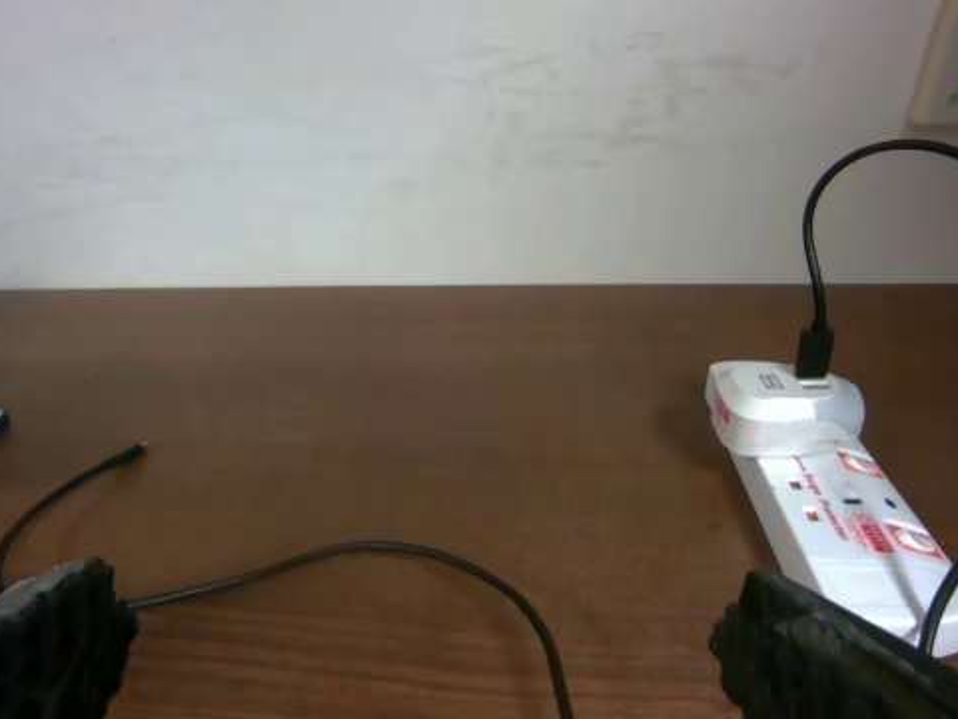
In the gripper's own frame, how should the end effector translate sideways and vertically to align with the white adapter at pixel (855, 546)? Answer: right 7.5 inches / down 4.9 inches
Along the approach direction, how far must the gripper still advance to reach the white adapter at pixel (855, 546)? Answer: 6.1 inches
